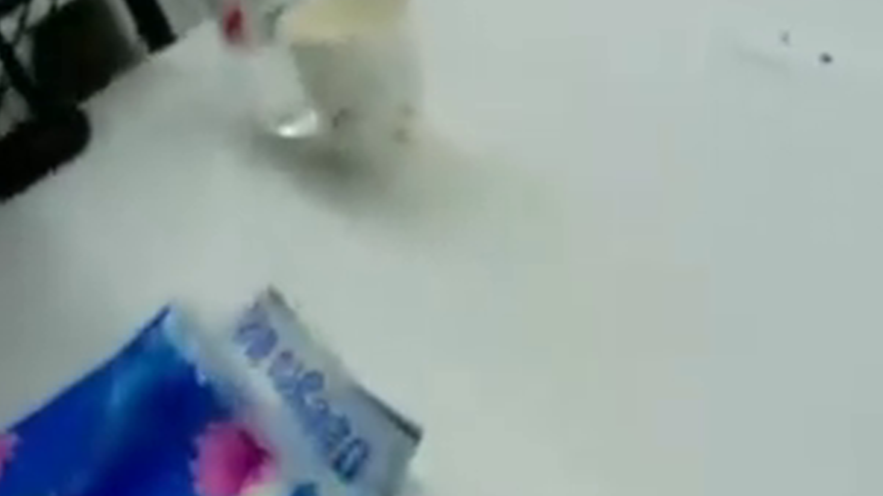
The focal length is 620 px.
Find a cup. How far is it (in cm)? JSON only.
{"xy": [344, 36], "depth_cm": 24.8}
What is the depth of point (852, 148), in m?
0.230
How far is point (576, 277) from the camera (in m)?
0.229
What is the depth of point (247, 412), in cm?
20.3
